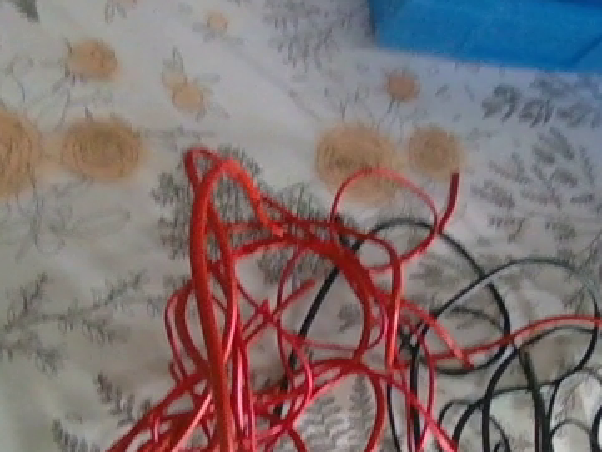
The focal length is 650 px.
depth of the point at (552, 222): 31.6 cm
straight-line distance the point at (97, 147) to the point at (295, 322): 10.1 cm
the point at (491, 311) camera depth: 28.5 cm
the point at (97, 147) depth (from camera): 26.2 cm
d_depth(the point at (270, 52), the point at (295, 322)): 4.7 cm
dist the point at (82, 394) to the point at (65, 364): 1.2 cm
the point at (82, 394) z-depth: 22.6 cm
the point at (65, 364) observed depth: 22.8 cm
